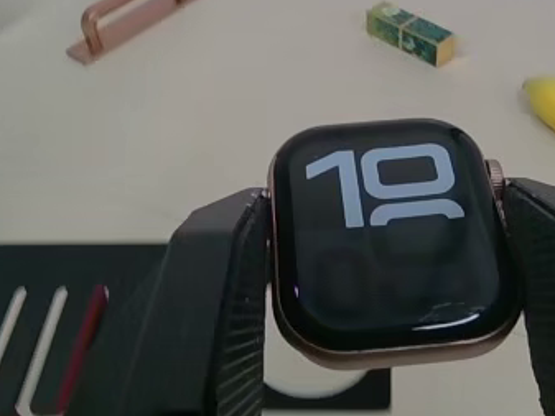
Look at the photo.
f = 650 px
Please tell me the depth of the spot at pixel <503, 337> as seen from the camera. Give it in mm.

89 mm.

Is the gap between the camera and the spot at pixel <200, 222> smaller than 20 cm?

Yes.

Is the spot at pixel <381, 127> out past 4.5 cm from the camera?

Yes.

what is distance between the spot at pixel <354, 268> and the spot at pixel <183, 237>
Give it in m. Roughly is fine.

0.03 m.

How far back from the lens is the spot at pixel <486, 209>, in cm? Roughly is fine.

10 cm.

